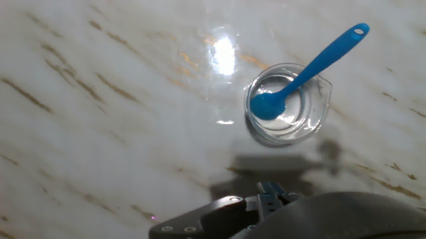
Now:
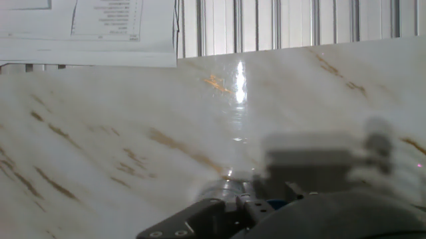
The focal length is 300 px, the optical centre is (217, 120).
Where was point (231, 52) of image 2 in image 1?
out of view
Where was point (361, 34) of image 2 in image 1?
out of view
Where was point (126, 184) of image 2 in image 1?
[181, 85]
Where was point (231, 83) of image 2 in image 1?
out of view
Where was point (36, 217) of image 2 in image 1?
[99, 119]
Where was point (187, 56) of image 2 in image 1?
out of view
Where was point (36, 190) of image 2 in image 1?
[97, 94]
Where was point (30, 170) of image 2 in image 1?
[91, 76]
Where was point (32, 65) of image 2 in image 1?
out of view
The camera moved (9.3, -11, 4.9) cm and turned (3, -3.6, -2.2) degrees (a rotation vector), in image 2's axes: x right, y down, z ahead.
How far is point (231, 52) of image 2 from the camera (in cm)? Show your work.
In image 1: out of view, so can't triangulate
Depth ≈ 36.4 cm
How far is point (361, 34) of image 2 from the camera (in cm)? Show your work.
In image 1: out of view, so can't triangulate
Depth ≈ 35.0 cm
